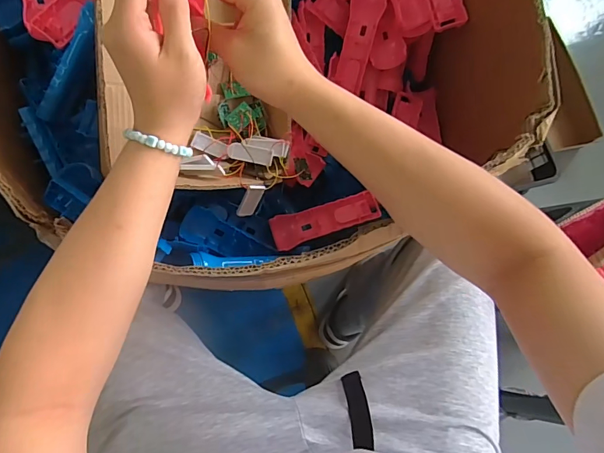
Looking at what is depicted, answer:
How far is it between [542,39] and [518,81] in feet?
0.16

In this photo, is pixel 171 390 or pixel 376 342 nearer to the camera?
pixel 171 390

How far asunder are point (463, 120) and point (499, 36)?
0.410 feet

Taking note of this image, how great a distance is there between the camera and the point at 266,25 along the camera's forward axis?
29.8cm

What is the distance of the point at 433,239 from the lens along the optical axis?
1.126 ft

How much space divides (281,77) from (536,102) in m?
0.28

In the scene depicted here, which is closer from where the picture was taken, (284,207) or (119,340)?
(119,340)

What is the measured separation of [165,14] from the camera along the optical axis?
26.9 centimetres

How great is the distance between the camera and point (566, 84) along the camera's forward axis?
50.26 inches

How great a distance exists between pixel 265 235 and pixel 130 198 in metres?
0.32

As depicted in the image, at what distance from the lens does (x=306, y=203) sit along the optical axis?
2.207 ft

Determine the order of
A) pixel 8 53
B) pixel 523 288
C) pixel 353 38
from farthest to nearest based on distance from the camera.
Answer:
pixel 353 38
pixel 8 53
pixel 523 288

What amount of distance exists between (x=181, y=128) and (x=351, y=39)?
1.298 ft

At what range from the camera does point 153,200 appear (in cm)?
31.5

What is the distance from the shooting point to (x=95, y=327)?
29.2 centimetres

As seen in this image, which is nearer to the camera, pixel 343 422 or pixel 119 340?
pixel 119 340

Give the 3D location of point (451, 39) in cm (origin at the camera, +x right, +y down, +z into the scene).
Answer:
(22.0, -27.8, 60.3)

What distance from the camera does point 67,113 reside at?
49.7 cm

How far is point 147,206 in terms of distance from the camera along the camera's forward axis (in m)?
0.31

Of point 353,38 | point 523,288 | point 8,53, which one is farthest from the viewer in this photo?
point 353,38

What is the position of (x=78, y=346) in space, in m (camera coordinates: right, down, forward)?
(-0.158, 0.084, 0.284)

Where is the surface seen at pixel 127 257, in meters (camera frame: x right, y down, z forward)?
(-0.134, 0.024, 0.306)

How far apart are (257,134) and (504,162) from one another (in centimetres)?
28.1
